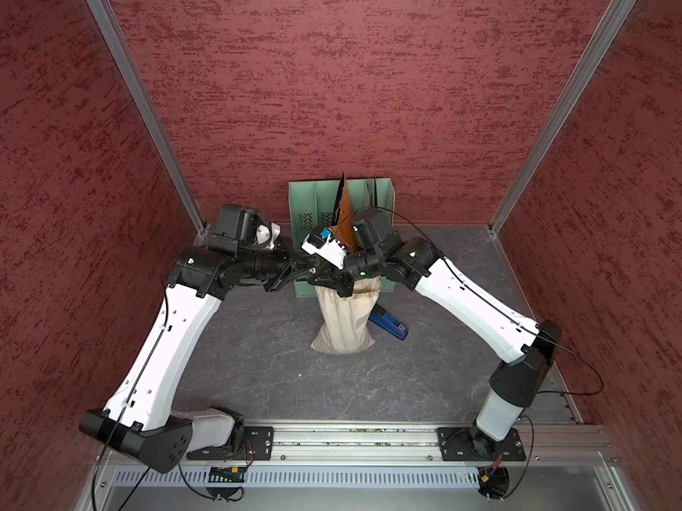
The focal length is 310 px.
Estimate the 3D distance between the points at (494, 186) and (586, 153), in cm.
30.9
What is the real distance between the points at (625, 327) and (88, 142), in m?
1.305
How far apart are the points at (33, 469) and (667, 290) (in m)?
1.285
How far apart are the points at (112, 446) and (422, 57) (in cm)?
101.3
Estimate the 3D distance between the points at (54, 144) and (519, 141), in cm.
122.2
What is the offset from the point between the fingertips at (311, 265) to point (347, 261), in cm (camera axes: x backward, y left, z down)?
4.5, -7.5, -0.9
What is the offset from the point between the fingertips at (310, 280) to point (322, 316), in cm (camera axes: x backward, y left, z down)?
-5.2, -2.7, 9.1
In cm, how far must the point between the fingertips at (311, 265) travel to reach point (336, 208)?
24.8
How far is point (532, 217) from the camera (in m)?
1.058
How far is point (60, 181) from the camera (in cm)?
63.3
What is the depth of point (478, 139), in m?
0.982
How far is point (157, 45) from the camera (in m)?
0.787
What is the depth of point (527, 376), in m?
0.437
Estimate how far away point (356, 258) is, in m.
0.611
